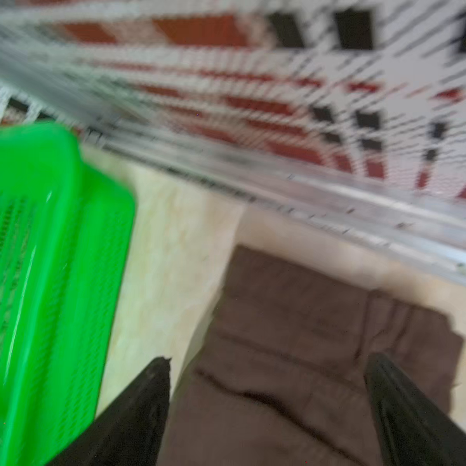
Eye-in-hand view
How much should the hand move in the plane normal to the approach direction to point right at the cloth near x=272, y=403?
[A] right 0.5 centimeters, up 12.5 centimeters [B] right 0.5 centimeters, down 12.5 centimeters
B
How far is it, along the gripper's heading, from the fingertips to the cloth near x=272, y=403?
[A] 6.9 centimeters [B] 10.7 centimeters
A
